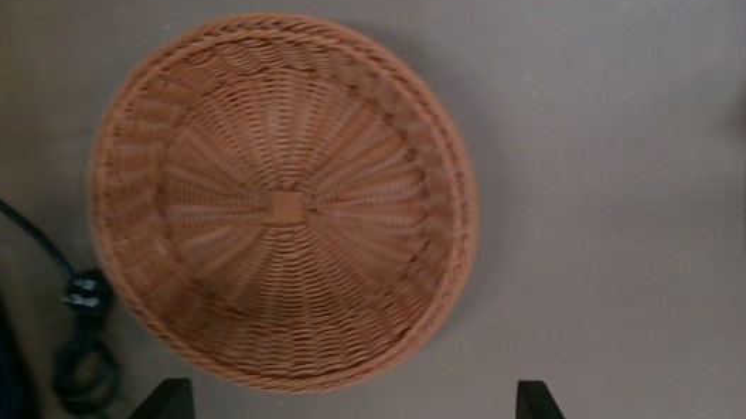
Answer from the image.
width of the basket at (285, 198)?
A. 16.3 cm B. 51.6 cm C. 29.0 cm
C. 29.0 cm
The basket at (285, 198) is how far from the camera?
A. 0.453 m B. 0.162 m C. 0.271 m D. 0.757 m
A. 0.453 m
